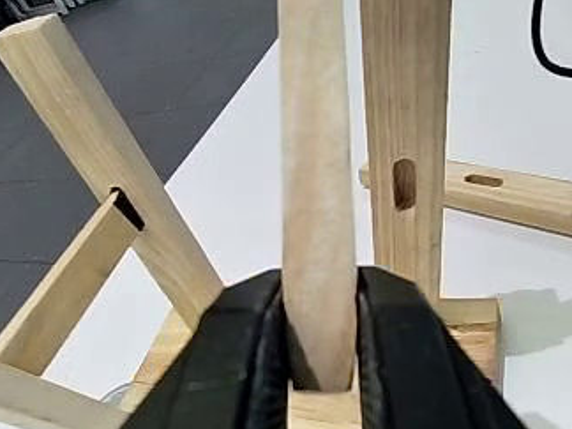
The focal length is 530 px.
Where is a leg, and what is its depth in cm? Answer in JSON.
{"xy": [399, 119], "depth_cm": 21.9}
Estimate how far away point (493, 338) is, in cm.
31.0
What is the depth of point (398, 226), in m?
0.26
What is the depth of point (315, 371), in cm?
8.6
